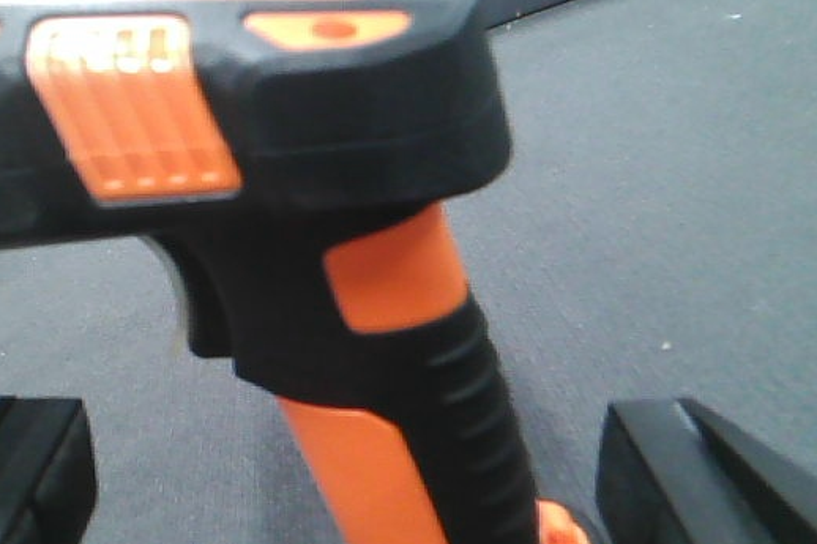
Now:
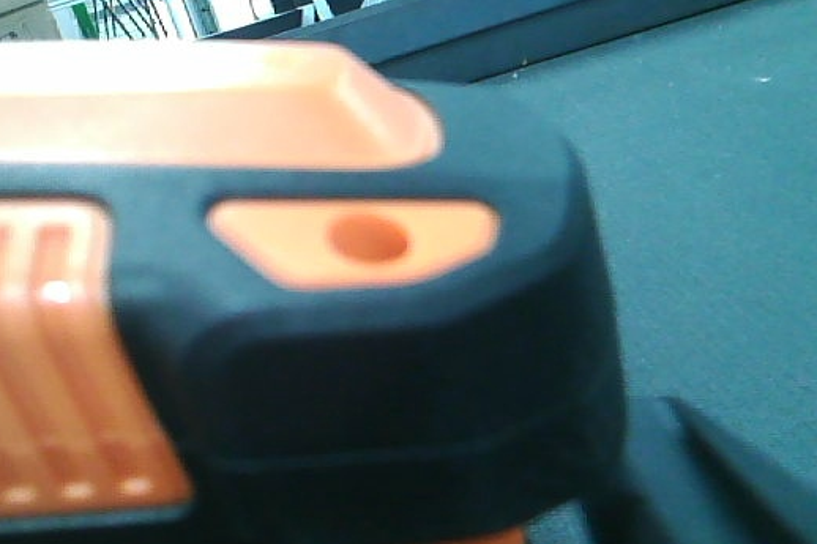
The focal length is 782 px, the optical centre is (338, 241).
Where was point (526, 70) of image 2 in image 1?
[519, 21]
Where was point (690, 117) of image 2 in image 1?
[666, 53]
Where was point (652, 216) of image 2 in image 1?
[625, 138]
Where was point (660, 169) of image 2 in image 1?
[635, 98]
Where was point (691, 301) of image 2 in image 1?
[653, 202]
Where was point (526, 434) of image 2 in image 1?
[436, 139]
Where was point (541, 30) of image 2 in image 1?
out of view
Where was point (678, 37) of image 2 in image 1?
out of view
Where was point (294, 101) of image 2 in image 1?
out of view
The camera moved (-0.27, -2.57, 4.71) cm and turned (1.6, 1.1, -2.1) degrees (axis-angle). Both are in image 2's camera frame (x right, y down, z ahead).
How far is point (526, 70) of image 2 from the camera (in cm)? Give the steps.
Same point in image 1: (519, 21)
Lens distortion: small
Without the rotation = (519, 21) rotated by (-1.6, -1.1, 2.1) degrees = (509, 52)
Shift in y = 52 - 70 = -18 px
Pixels from centre = 52 - 241 = -189 px
Depth = (focal length · move down - pixels from centre · move ahead) / shift = (782 · (-2.57) - (-189) · 4.71) / (-18) = (-2009.74 - (-890.19)) / (-18) = -1119.55 / (-18) = 62.2 cm
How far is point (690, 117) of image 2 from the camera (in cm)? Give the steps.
Same point in image 1: (666, 53)
Lens distortion: small
Without the rotation = (666, 53) rotated by (-1.6, -1.1, 2.1) degrees = (653, 89)
Shift in x = 653 - 690 = -37 px
Pixels from centre = 653 - 338 = 315 px
Depth = (focal length · move right - pixels from centre · move ahead) / shift = (782 · (-0.27) - 315 · 4.71) / (-37) = (-211.14 - 1483.65) / (-37) = -1694.79 / (-37) = 45.8 cm
